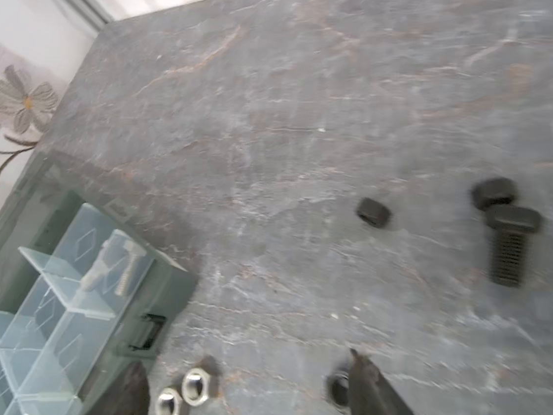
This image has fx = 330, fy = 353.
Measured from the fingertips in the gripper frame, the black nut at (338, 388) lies 60 millimeters right, 113 millimeters down and 73 millimeters forward.
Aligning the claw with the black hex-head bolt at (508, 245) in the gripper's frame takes 145 millimeters right and 21 millimeters down.
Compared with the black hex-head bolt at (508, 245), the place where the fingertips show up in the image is lower.
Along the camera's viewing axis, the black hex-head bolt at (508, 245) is 183 millimeters out.
